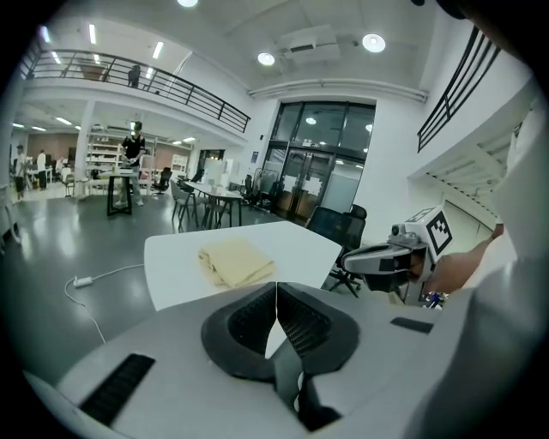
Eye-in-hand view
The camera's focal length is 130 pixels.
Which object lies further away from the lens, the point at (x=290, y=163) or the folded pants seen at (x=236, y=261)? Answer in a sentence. Comparing how far the point at (x=290, y=163) and the folded pants seen at (x=236, y=261) are from the camera, the farther is the point at (x=290, y=163).
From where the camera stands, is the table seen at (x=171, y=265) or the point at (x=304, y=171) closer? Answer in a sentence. Between the table seen at (x=171, y=265) and the point at (x=304, y=171), the one closer to the camera is the table seen at (x=171, y=265).
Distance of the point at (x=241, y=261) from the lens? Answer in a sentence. Relative to the camera, the point at (x=241, y=261) sits at a depth of 0.44 m.
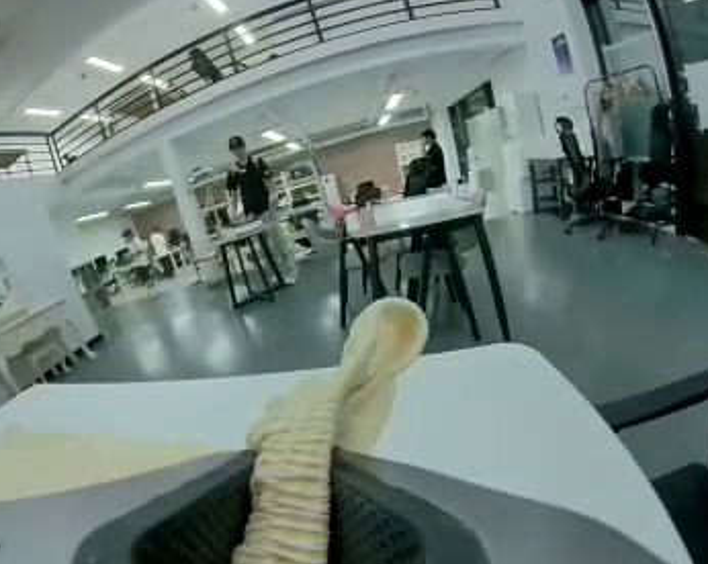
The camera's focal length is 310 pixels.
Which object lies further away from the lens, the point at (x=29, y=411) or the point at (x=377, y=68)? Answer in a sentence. Comparing how far the point at (x=29, y=411) and the point at (x=377, y=68) are from the camera, the farther is the point at (x=377, y=68).
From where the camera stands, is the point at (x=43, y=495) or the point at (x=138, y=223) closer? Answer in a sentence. Between the point at (x=43, y=495) and the point at (x=138, y=223), the one closer to the camera is the point at (x=43, y=495).
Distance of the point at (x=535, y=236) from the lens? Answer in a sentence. Relative to the camera, the point at (x=535, y=236) sits at a depth of 3.36 m.
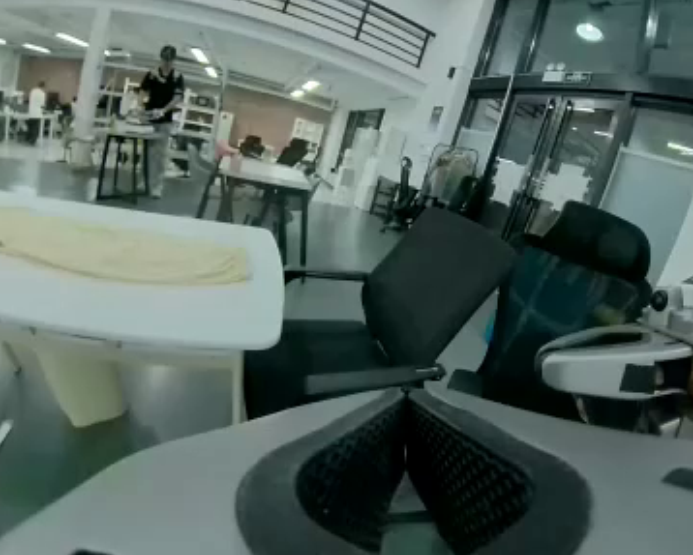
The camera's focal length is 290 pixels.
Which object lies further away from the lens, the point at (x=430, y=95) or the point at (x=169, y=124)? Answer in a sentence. Comparing how far the point at (x=430, y=95) and the point at (x=169, y=124) are from the camera, the farther is the point at (x=430, y=95).
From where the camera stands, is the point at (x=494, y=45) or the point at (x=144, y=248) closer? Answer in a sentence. Between the point at (x=494, y=45) and the point at (x=144, y=248), the one closer to the camera is the point at (x=144, y=248).
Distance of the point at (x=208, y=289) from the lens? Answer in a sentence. Relative to the camera, the point at (x=208, y=289) sits at a depth of 0.61 m.
